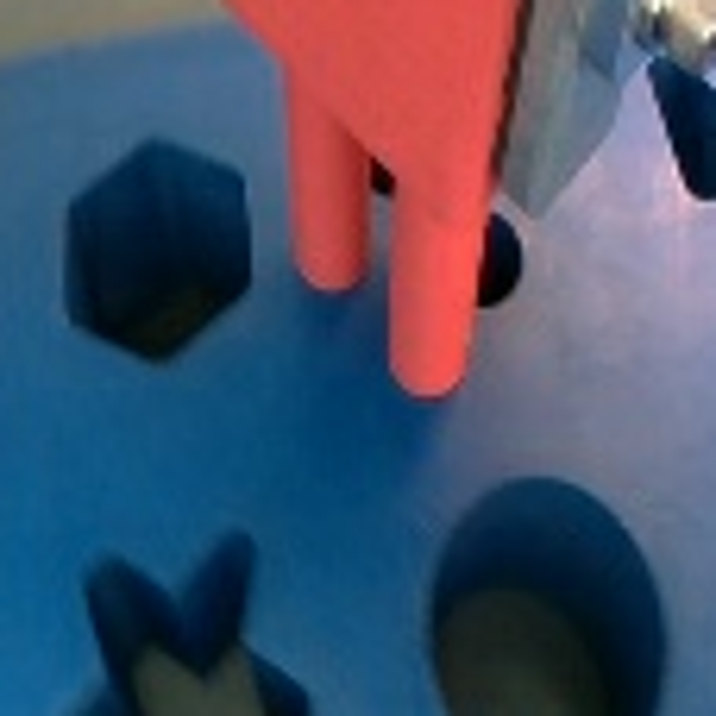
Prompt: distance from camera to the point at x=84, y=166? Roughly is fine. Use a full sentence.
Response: Relative to the camera, the point at x=84, y=166 sits at a depth of 22 centimetres.

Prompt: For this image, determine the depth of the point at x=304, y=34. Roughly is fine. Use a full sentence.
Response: From where the picture was taken, the point at x=304, y=34 is about 14 centimetres away.

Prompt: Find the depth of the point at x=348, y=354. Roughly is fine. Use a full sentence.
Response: The camera sees the point at x=348, y=354 at a depth of 20 centimetres.

